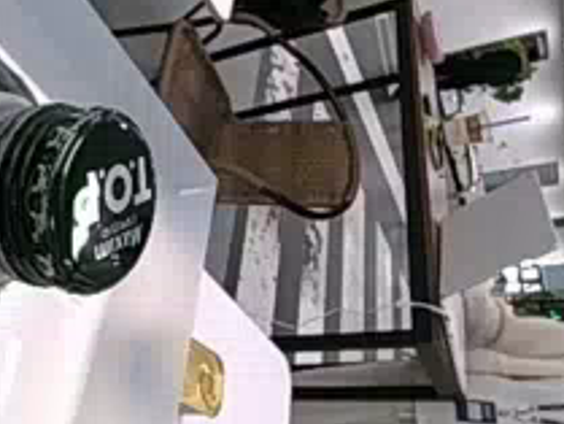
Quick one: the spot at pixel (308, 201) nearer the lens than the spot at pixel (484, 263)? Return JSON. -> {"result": false}
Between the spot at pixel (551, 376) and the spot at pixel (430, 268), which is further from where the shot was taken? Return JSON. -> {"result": "spot at pixel (551, 376)"}
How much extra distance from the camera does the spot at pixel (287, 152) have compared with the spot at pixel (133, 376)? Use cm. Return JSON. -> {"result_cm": 126}
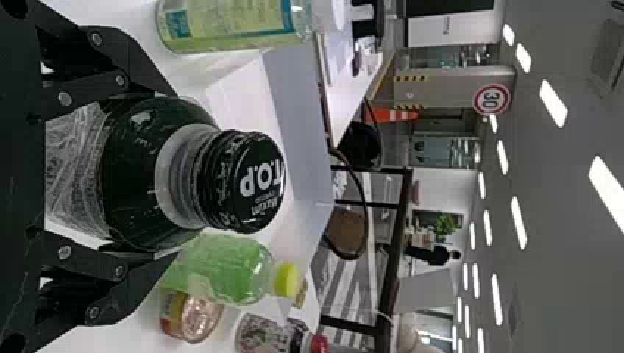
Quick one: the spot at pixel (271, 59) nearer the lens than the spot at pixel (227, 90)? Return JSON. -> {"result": false}
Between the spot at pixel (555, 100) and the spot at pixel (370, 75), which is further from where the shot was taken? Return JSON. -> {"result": "spot at pixel (555, 100)"}
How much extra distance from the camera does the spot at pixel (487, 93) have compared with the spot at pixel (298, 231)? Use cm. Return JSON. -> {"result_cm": 367}
